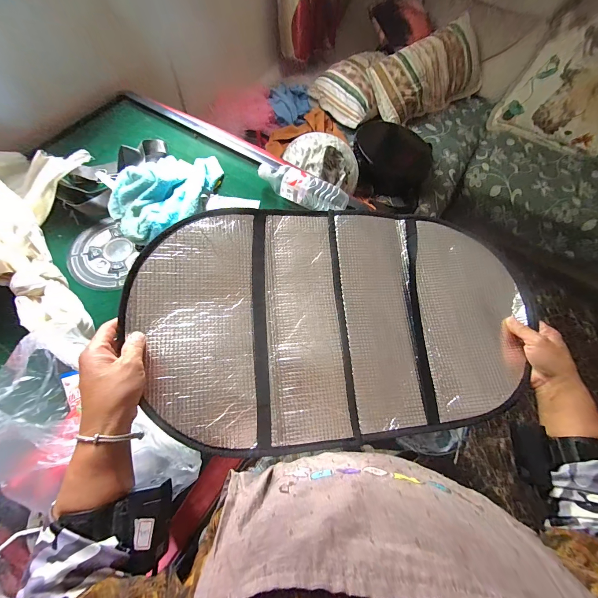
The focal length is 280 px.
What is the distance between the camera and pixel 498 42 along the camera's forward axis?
144.5 centimetres

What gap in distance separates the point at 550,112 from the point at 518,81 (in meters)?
0.24

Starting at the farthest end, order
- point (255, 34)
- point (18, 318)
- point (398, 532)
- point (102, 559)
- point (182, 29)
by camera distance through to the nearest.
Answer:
point (255, 34) > point (182, 29) > point (18, 318) > point (102, 559) > point (398, 532)

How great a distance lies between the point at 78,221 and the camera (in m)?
0.62

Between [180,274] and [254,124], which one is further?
[254,124]

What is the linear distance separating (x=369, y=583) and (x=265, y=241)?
372mm

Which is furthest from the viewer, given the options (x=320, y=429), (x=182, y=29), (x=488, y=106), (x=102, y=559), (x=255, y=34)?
(x=488, y=106)

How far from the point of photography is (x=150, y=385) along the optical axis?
13.19 inches

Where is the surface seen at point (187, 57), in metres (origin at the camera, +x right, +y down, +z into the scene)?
(-0.386, -0.836, 0.985)

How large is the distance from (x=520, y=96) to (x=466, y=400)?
182.0 centimetres

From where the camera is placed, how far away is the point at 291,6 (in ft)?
3.75

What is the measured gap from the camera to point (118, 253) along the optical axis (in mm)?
617

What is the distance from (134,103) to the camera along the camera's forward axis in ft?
2.66

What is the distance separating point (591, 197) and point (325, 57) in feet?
4.57

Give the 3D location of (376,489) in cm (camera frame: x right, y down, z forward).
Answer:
(6.0, 14.8, 22.0)

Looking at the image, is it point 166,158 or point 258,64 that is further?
point 258,64

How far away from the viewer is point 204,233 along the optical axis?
390 mm

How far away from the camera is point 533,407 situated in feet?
1.26

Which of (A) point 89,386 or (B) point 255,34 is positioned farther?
(B) point 255,34

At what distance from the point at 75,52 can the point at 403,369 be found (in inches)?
43.67

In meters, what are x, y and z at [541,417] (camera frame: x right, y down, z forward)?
(0.321, 0.156, 0.375)

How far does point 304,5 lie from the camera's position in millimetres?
1163

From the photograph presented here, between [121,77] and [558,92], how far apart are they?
6.146ft
